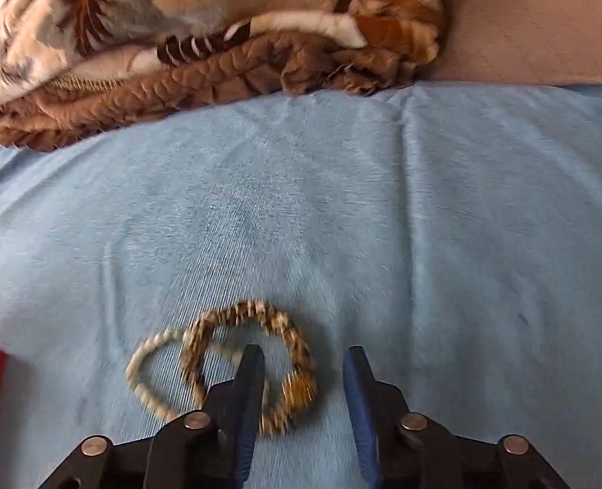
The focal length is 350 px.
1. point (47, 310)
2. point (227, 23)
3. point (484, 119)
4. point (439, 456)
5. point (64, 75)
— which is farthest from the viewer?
point (64, 75)

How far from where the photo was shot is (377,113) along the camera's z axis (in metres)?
0.235

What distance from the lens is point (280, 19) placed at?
0.786 feet

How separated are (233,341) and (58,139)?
0.377 metres

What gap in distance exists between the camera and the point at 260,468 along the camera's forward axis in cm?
11.4

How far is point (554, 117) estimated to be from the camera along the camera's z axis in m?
0.205

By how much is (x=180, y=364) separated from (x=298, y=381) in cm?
5.1

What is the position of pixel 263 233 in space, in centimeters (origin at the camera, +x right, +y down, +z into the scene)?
(-2.0, -0.6, 18.4)

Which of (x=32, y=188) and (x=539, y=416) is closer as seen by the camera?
(x=539, y=416)

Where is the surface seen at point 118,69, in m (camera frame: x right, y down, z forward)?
(-0.175, -0.172, 0.267)

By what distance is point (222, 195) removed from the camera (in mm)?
209

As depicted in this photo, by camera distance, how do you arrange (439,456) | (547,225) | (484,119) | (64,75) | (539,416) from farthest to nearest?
(64,75) > (484,119) > (547,225) > (539,416) > (439,456)

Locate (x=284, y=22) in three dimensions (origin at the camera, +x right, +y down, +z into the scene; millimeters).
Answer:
(-13, -184, 241)

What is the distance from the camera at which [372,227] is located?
0.172m

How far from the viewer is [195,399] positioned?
13.0 centimetres

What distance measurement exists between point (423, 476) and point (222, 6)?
30.6 centimetres

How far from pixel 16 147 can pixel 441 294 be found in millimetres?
515

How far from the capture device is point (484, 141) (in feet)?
0.652

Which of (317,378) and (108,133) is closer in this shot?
(317,378)

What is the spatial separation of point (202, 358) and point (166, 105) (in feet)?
0.860

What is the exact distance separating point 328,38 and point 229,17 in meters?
0.084

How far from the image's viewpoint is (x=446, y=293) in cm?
14.3
